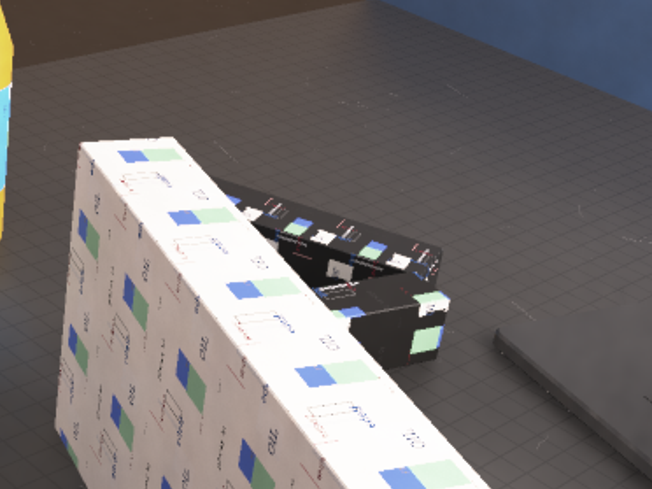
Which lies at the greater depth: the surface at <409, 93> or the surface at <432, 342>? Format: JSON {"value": "surface at <409, 93>"}
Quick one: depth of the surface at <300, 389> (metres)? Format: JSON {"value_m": 0.549}
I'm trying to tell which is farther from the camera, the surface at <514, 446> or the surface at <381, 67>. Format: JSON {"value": "surface at <381, 67>"}
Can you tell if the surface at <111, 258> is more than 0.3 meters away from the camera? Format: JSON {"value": true}
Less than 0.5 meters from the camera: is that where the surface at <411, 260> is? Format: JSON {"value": false}
